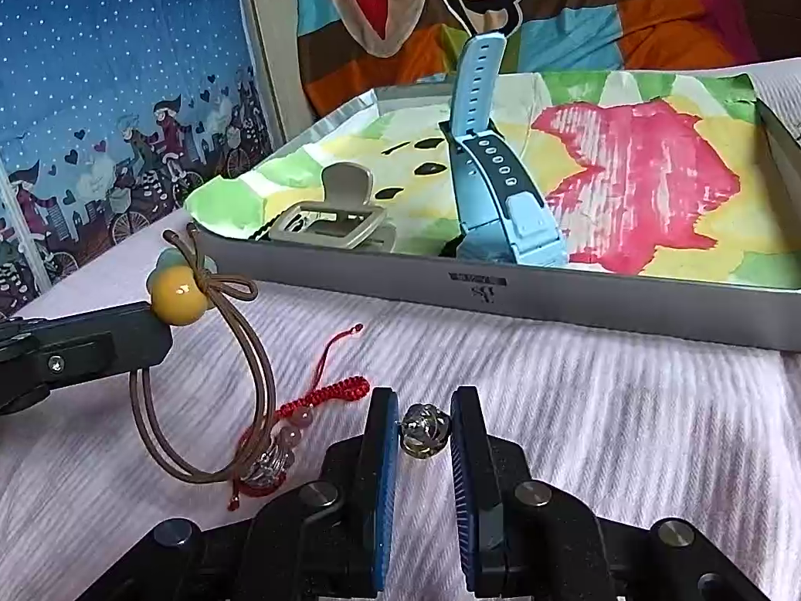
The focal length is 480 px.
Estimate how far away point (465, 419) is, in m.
0.103
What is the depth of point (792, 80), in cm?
29.5
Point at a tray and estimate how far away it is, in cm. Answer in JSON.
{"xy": [644, 310], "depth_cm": 16.3}
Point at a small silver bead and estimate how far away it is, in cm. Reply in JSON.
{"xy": [425, 427], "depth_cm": 11.1}
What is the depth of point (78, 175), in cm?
72.2
